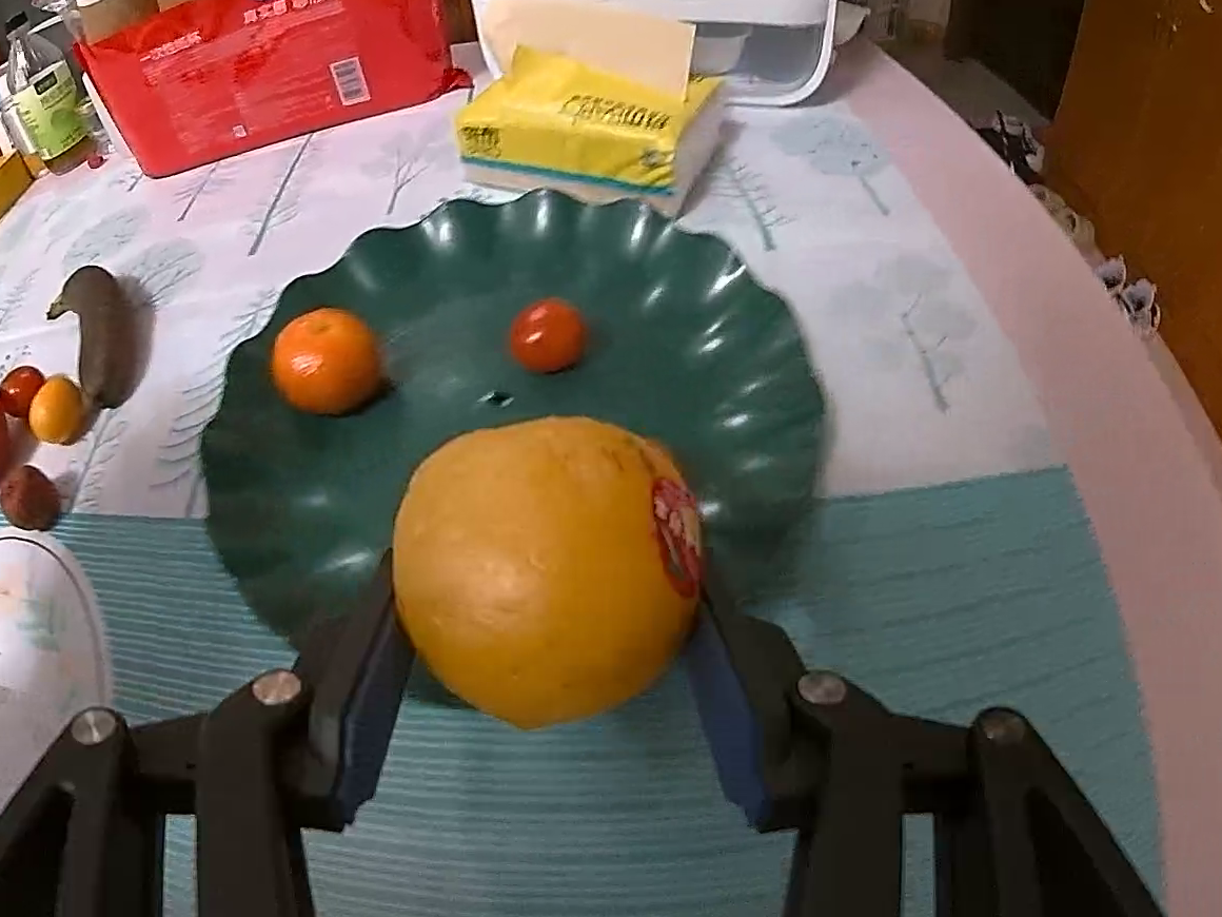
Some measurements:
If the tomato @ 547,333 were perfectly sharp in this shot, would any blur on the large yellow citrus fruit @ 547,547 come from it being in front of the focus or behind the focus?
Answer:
In front of the focus
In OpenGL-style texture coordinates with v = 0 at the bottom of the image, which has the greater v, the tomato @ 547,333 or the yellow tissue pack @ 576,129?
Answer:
The yellow tissue pack
